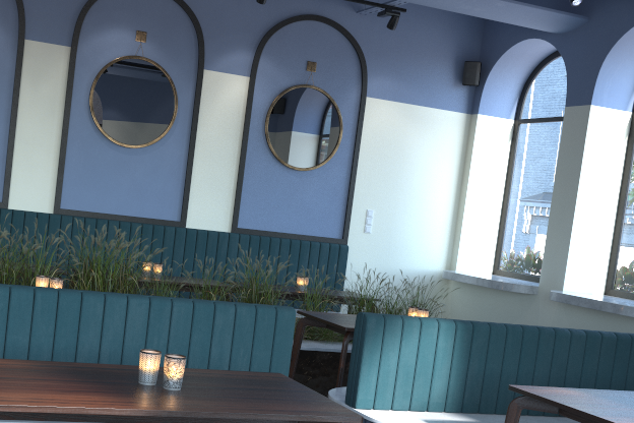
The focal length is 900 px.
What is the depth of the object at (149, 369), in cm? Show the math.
Edge pixels: (151, 349), (146, 385)
True size ≈ 13.3 cm
Size in pixels = √((151 - 146)² + (385 - 349)²) = 36 px
Distance from the camera = focal length · true size / size in pixels = 900 · 13.3 / 36 = 332.5 cm
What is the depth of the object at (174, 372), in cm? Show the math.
Edge pixels: (176, 354), (172, 390)
True size ≈ 13.0 cm
Size in pixels = √((176 - 172)² + (390 - 354)²) = 36 px
Distance from the camera = focal length · true size / size in pixels = 900 · 13.0 / 36 = 325.0 cm
